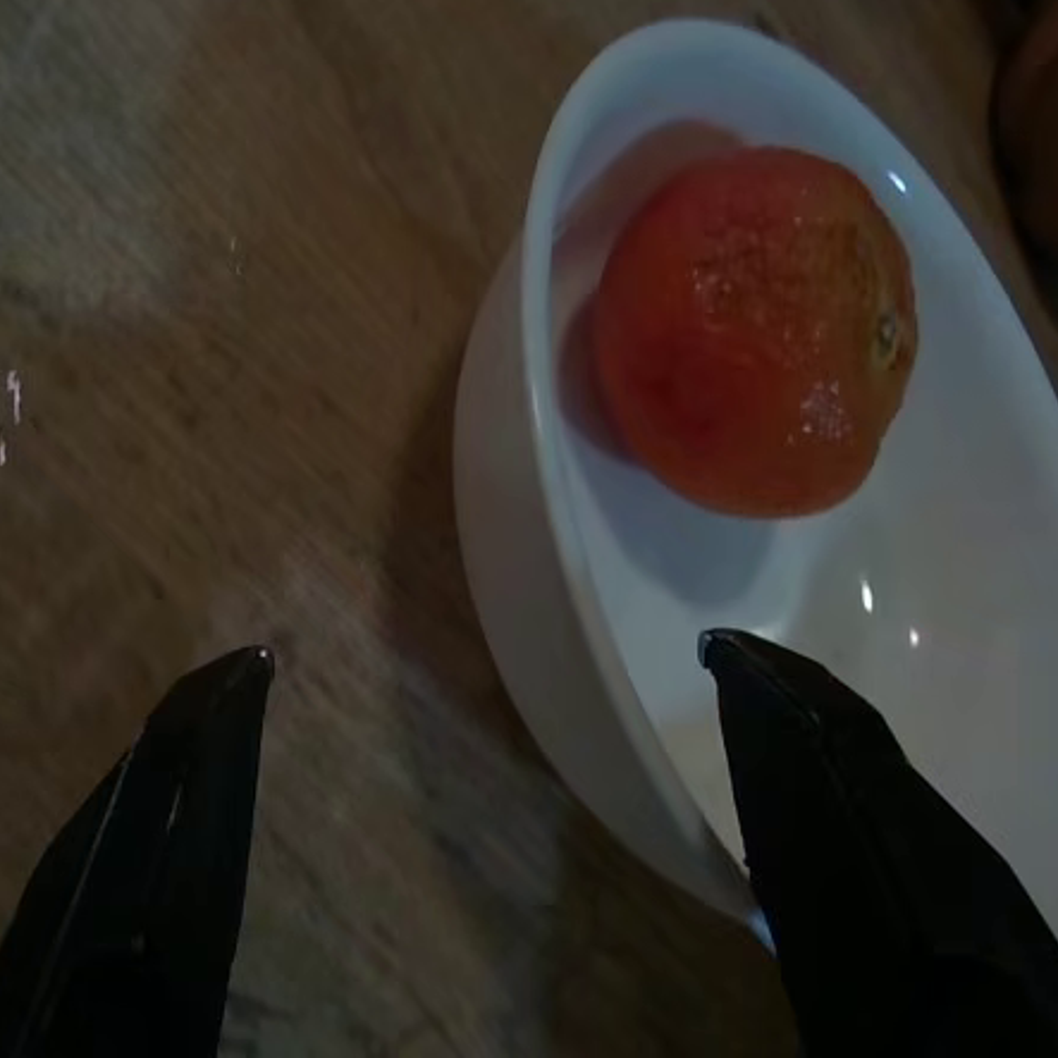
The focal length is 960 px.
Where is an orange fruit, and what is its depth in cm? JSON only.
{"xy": [755, 323], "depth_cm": 14.5}
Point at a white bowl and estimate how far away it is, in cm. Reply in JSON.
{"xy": [591, 724], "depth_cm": 11.1}
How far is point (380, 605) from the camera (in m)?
0.139
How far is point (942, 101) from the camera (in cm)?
34.4
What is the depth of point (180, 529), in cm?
12.5
